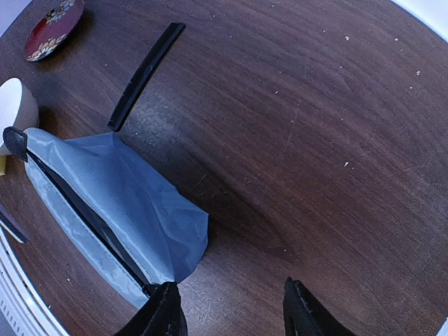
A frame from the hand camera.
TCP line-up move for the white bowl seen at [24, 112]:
Left: 0.27 metres and up: 0.06 metres
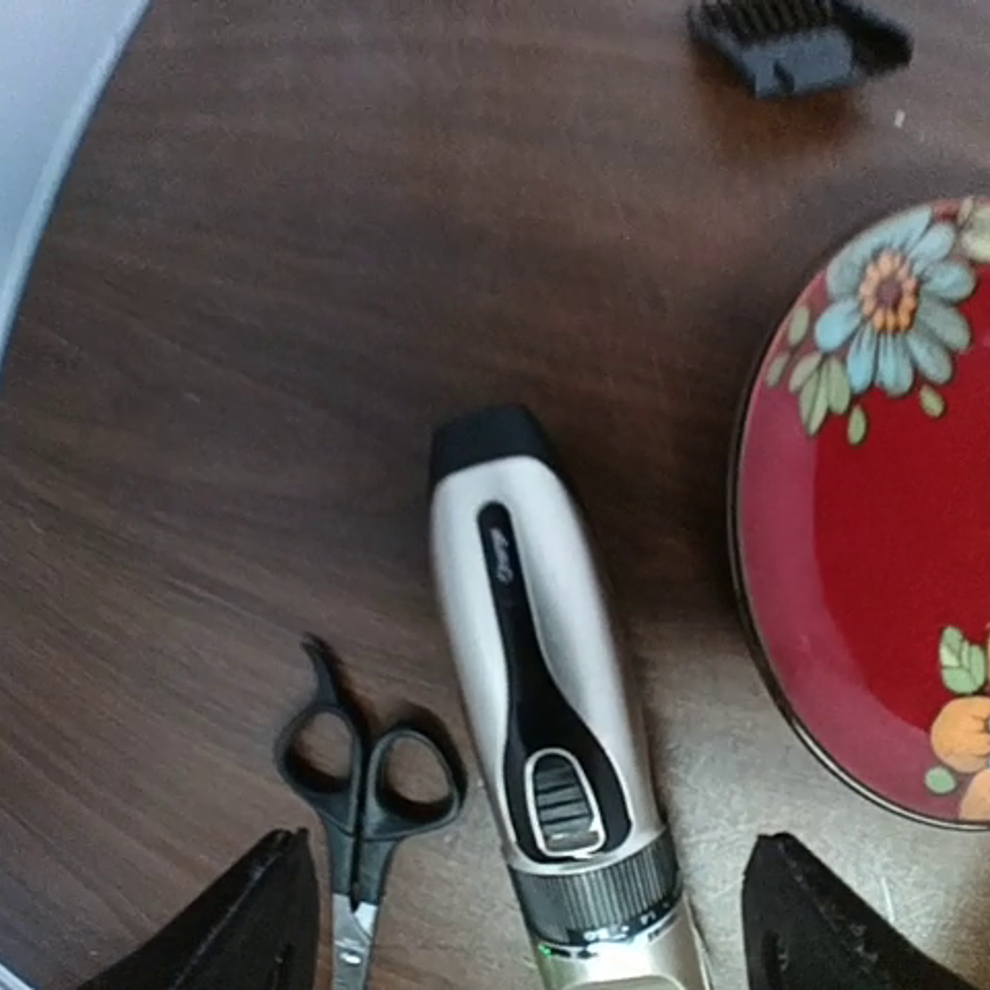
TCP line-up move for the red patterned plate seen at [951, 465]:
Right: 0.10 metres and up: 0.04 metres
